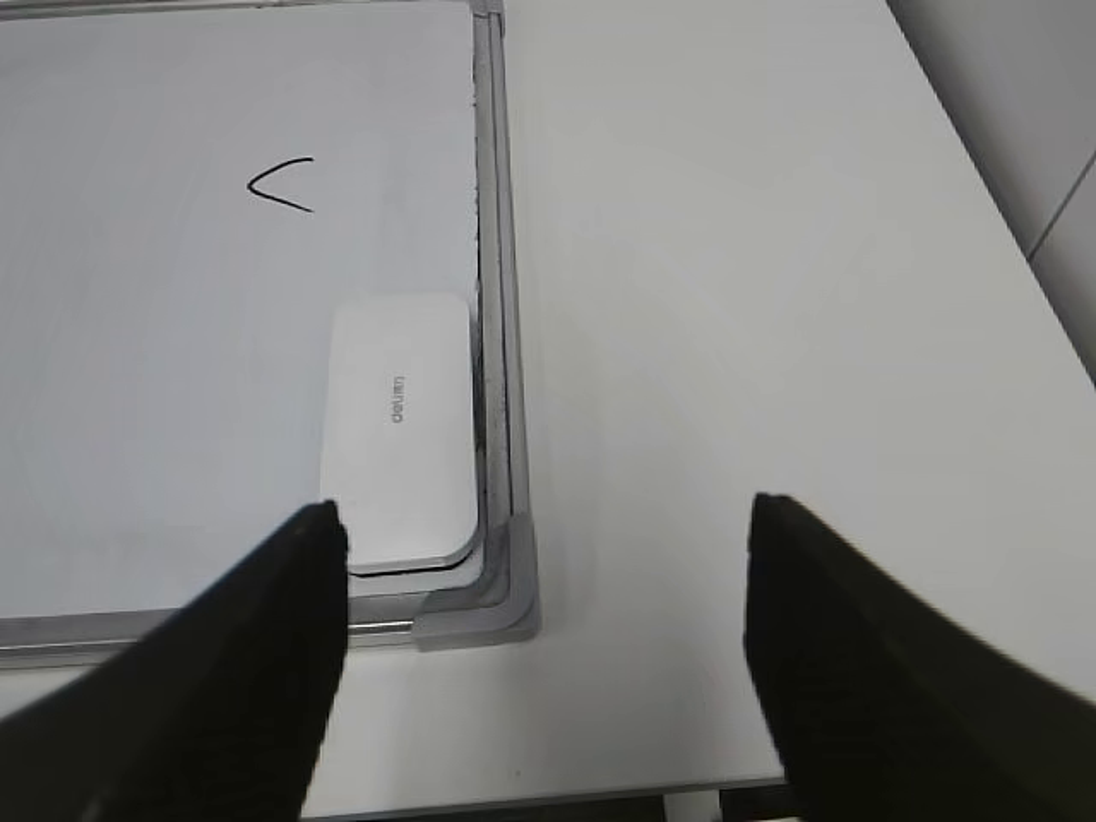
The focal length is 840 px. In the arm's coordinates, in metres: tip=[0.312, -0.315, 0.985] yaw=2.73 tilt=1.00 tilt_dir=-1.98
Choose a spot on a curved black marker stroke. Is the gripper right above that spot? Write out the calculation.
Curved black marker stroke: at (295, 161)
Where the gripper would land: (535, 778)
Gap right in the picture ≈ -0.134 m
Gap up in the picture ≈ 0.324 m
Picture right, in the arm's axes = (cos(yaw), sin(yaw)) = (cos(2.73), sin(2.73)) = (-0.916, 0.400)
Picture up, in the arm's axes = (-sin(yaw), cos(yaw)) = (-0.400, -0.916)
Move = gap right × picture right + gap up × picture up = -0.134 × (-0.916, 0.400) + 0.324 × (-0.400, -0.916) = (-0.007, -0.350) m
New position = tip + move = (0.312, -0.315) + (-0.007, -0.350) = (0.305, -0.665) m
Length of the move = √((-0.007)² + (-0.350)²) = 0.350 m
Lined up (within 0.02 m)? 0.350 ≥ 0.02, so no
